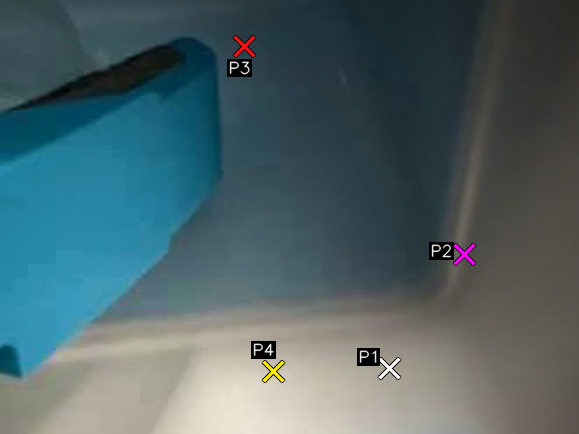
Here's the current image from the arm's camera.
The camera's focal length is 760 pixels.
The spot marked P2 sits 6.0 inches from the camera.
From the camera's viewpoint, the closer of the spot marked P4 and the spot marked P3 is the spot marked P4.
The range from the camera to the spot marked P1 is 6.1 inches.
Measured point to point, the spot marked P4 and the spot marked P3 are 4.4 inches apart.
